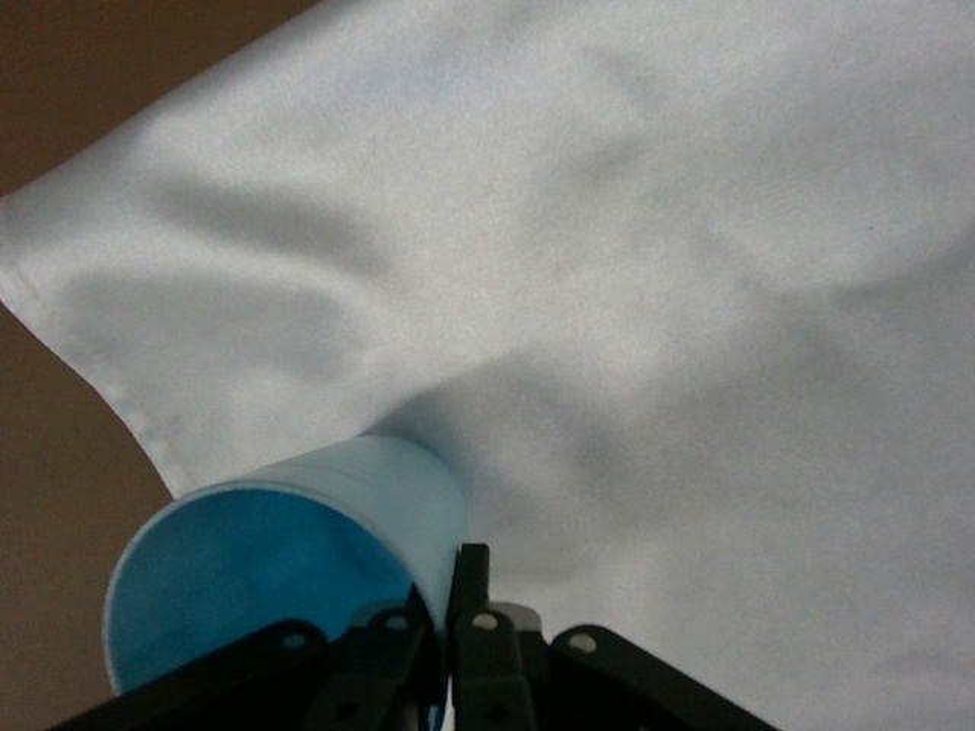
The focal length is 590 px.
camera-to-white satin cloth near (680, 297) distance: 18.0 centimeters
